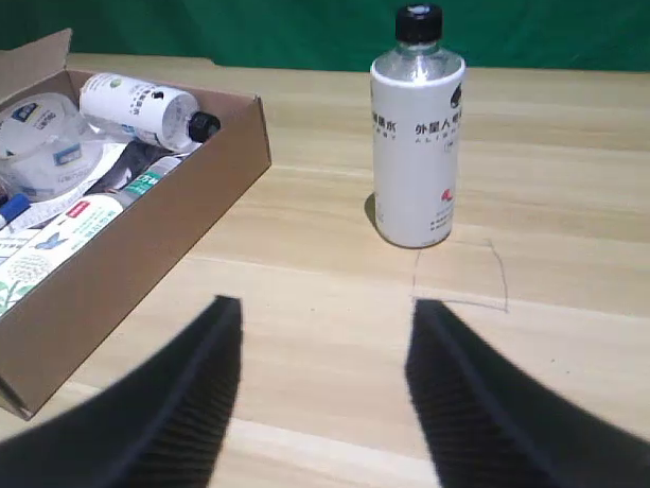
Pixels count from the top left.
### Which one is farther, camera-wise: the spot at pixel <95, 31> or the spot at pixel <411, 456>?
spot at pixel <95, 31>

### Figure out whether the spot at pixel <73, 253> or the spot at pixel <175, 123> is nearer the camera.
spot at pixel <73, 253>

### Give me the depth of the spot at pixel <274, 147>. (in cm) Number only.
58.5

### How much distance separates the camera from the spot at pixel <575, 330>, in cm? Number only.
36.4

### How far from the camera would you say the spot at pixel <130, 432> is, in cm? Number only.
6.8

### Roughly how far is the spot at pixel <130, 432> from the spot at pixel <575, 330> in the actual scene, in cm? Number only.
35.7

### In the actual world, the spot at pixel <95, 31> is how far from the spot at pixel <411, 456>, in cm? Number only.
104.5

